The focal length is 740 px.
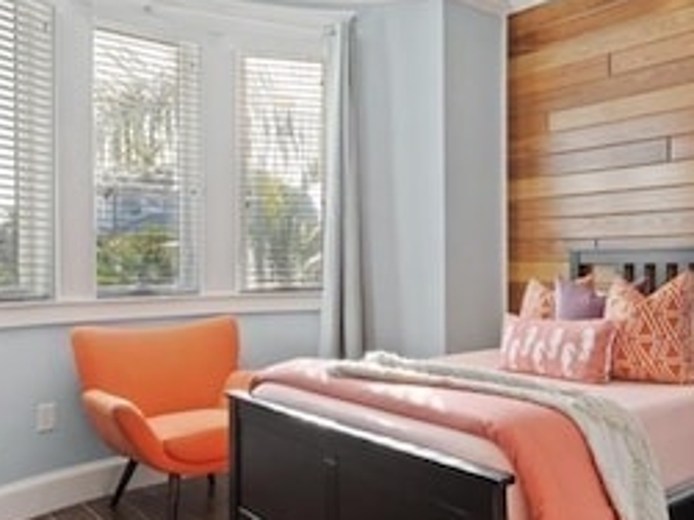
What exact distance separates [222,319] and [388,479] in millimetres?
2324

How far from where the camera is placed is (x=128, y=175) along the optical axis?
14.4 feet

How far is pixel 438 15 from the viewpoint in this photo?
4433mm

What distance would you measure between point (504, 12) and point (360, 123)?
118 cm

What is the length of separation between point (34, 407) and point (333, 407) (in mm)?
2007

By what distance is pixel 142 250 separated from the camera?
175 inches

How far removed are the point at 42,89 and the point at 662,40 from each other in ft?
10.4

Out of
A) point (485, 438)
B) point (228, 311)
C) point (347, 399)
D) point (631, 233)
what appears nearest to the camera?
point (485, 438)

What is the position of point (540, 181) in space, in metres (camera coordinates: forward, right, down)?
(4.49, 1.24, -0.50)

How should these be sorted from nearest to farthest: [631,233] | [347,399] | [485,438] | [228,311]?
[485,438] → [347,399] → [631,233] → [228,311]

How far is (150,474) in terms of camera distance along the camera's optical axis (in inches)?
171

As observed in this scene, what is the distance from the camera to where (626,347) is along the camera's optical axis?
2783mm

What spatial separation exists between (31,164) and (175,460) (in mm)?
1689

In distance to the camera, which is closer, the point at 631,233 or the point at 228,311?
the point at 631,233

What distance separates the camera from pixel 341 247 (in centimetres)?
452

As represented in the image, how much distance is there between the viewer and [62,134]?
13.6 feet

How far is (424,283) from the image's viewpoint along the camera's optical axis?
14.9 feet

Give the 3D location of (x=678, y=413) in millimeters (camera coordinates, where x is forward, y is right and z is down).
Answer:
(2249, 1094, 507)

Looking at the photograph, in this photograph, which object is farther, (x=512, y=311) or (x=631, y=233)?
(x=512, y=311)

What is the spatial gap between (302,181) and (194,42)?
992 millimetres

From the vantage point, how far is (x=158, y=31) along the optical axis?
447 centimetres

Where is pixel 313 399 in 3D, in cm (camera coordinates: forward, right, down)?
(271, -8, 49)
